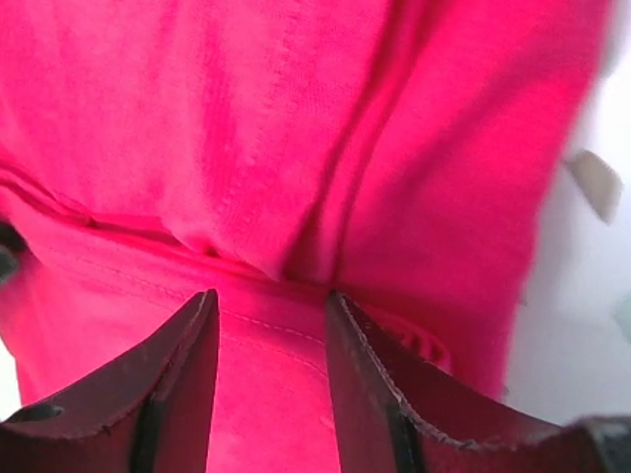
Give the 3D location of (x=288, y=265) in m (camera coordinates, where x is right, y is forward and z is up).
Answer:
(-0.007, 0.147, -0.007)

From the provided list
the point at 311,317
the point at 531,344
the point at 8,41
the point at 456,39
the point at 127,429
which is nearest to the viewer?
the point at 127,429

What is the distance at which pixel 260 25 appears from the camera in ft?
0.400

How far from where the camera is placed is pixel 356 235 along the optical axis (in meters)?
0.135

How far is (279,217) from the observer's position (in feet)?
0.442

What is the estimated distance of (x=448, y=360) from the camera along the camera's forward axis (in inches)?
5.33

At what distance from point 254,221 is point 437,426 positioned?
3.11 inches

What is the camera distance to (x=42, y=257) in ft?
0.692

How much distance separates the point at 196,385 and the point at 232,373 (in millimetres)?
72

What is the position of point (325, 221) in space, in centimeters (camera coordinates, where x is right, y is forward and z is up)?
(0.2, 13.3, 0.3)

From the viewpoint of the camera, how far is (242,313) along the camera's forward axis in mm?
158

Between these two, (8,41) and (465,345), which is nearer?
(465,345)

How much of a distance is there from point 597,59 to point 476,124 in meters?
0.022

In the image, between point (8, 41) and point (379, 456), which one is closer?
point (379, 456)

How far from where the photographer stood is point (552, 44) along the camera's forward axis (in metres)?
0.099

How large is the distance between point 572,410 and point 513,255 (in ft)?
0.128

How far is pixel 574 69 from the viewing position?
0.331ft

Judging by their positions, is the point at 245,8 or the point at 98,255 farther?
the point at 98,255

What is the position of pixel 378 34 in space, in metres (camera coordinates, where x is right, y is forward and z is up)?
(0.012, 0.109, 0.038)

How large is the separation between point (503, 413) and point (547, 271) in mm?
52

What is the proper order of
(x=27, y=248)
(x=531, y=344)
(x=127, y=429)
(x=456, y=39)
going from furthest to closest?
(x=27, y=248) → (x=531, y=344) → (x=456, y=39) → (x=127, y=429)

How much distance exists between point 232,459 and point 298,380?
5.1 centimetres

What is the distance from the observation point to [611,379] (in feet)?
0.399
